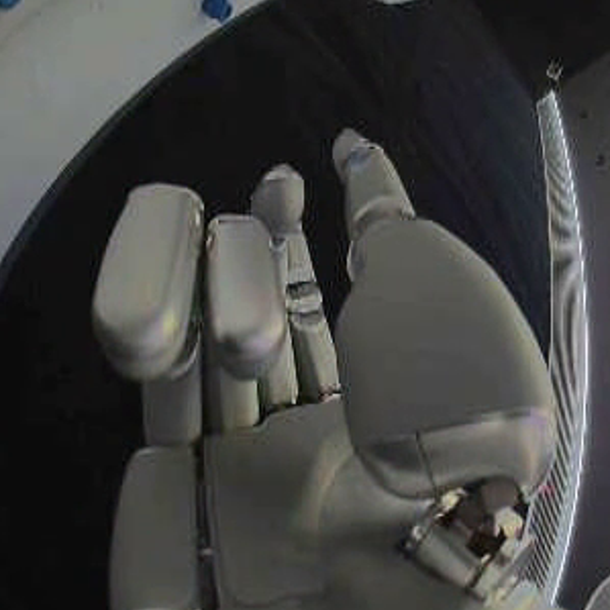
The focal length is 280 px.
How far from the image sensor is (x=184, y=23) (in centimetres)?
15.9

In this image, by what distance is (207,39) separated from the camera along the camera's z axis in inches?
7.95

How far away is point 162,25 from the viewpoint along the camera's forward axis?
0.14m

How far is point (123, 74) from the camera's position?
14.2 cm

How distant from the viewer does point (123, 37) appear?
0.389 feet

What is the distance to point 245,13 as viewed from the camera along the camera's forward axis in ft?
0.73

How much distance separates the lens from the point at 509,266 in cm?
113.3

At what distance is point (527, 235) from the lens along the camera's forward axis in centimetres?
132.2
